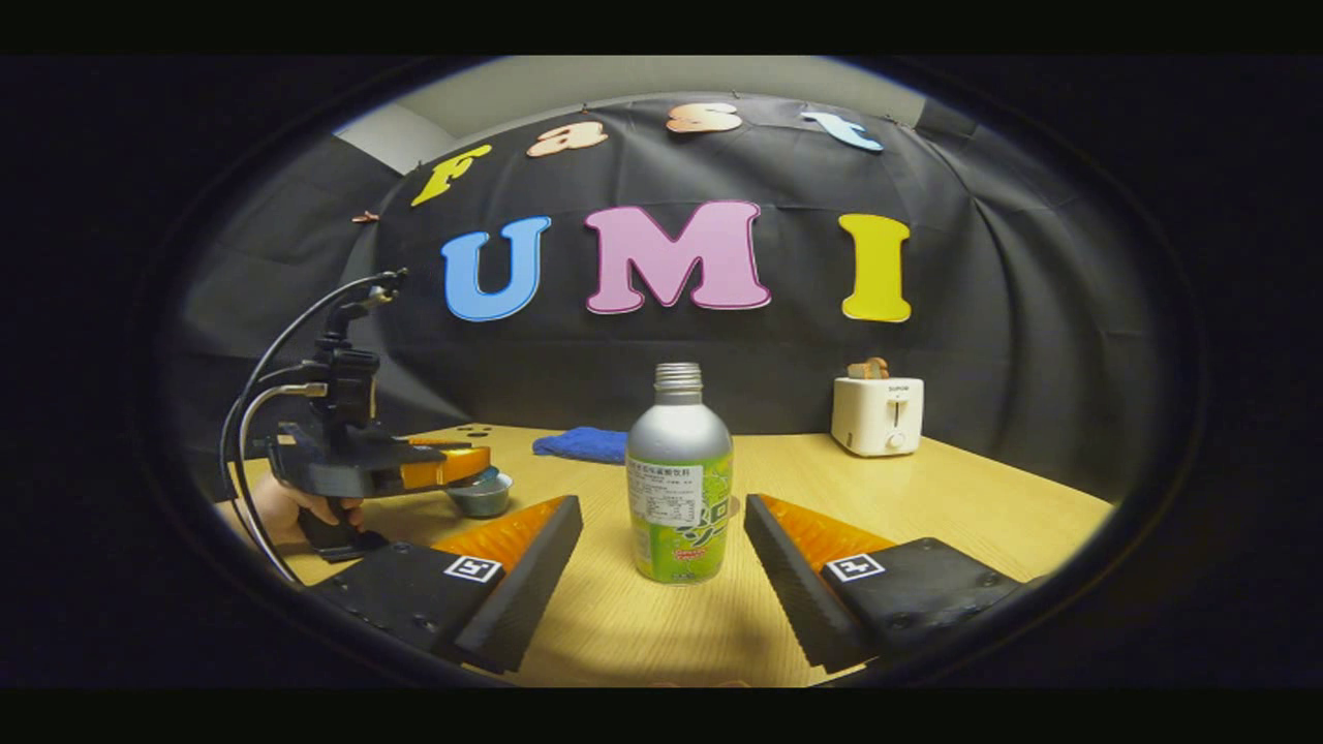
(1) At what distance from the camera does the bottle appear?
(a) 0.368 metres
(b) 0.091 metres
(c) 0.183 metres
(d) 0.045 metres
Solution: (c)
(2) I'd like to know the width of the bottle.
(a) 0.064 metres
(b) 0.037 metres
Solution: (a)
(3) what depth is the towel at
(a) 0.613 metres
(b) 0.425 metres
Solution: (a)
